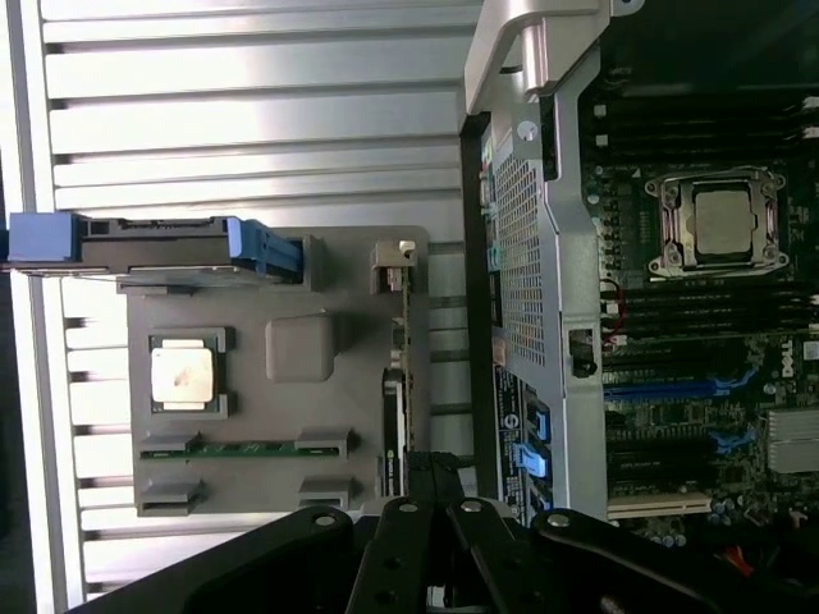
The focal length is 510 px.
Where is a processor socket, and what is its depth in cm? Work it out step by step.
Location: (718, 216)
Edge pixels: (662, 226), (776, 220)
Apparent span = sqrt((776 - 662)**2 + (226 - 220)**2) = 114 px
Actual span ~ 8.2 cm
Distance from the camera = focal length * actual span / apparent span = 510 * 8.2 / 114 = 36.7 cm
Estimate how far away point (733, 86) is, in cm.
34.5
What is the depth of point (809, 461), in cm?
35.2
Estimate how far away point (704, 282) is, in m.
0.356
